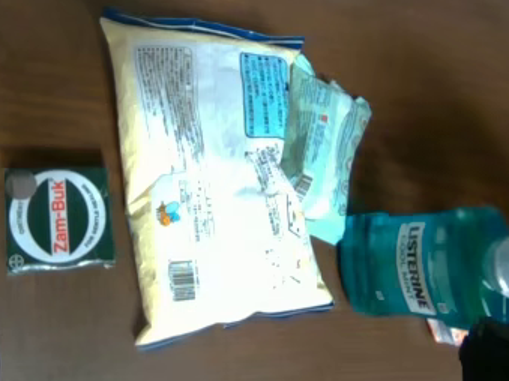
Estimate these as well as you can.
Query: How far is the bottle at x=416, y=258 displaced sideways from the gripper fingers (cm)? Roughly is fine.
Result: For the bottle at x=416, y=258: 12 cm right.
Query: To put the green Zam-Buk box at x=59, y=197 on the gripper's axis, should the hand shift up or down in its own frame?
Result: To aim directly at the green Zam-Buk box at x=59, y=197, the end effector must shift, in its own frame, down.
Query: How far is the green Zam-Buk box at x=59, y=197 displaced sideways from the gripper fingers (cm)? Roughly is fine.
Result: For the green Zam-Buk box at x=59, y=197: 10 cm left.
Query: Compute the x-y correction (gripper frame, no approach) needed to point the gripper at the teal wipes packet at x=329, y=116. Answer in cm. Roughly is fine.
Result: The in-plane displacement from the gripper axis to the teal wipes packet at x=329, y=116 amounts to 8 cm right and 5 cm down.
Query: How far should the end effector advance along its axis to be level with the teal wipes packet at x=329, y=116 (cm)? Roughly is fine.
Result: Around 27 cm forward.
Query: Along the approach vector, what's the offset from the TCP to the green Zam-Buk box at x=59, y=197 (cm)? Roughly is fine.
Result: 19 cm ahead.
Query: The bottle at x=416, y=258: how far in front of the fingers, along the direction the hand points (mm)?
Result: The bottle at x=416, y=258: 177 mm.
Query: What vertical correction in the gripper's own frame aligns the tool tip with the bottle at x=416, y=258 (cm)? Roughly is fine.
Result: The TCP, moving up or down in the gripper's own frame to center on the bottle at x=416, y=258, needs to go 11 cm down.
